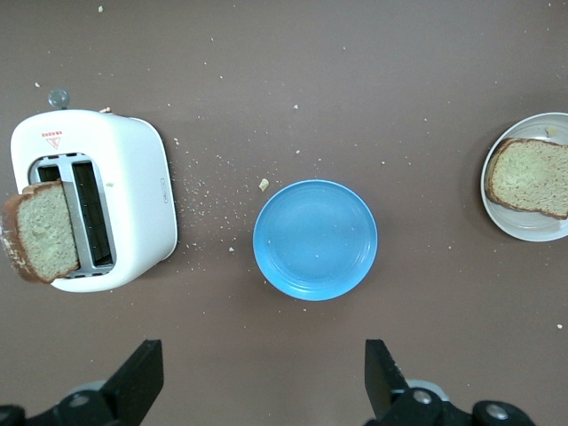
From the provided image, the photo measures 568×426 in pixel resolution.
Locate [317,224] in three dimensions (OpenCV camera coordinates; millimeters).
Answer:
(49, 13, 559)

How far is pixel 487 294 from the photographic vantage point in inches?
22.84

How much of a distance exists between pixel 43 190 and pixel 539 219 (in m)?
0.70

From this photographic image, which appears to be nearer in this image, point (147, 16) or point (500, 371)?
point (147, 16)

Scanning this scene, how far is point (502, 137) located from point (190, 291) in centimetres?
56.1

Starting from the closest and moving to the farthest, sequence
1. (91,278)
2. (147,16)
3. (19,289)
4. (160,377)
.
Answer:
(160,377) < (91,278) < (147,16) < (19,289)

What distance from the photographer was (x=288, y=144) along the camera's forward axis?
1.789 ft

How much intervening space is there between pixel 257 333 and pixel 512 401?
0.47 m

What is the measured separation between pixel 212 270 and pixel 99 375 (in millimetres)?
296

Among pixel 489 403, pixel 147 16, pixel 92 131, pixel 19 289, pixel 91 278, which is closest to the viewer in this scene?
pixel 489 403

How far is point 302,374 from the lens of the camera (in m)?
0.61

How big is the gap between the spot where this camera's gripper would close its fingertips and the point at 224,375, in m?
0.52

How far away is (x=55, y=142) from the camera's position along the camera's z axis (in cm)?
39.0

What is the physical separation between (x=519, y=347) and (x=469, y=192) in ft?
0.96

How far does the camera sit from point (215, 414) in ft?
2.07

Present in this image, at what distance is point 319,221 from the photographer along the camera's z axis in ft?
1.83

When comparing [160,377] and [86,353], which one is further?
[86,353]

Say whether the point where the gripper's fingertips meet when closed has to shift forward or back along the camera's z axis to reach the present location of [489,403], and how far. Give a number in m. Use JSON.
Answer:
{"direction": "back", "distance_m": 0.066}

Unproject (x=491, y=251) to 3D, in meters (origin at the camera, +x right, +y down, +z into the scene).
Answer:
(0.340, 0.058, 0.568)

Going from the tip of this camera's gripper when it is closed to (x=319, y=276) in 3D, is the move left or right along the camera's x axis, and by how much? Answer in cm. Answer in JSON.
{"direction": "right", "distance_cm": 6.4}

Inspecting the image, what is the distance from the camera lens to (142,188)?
17.49 inches

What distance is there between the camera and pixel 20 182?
401 mm

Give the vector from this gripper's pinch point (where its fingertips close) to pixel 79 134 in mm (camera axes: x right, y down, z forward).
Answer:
(-226, -156, 225)

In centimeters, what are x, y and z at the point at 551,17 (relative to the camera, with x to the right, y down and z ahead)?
(39.1, -29.5, 50.7)

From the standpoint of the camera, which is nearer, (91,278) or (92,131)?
(92,131)

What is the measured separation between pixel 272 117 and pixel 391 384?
478 millimetres

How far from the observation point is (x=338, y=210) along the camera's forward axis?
552 millimetres
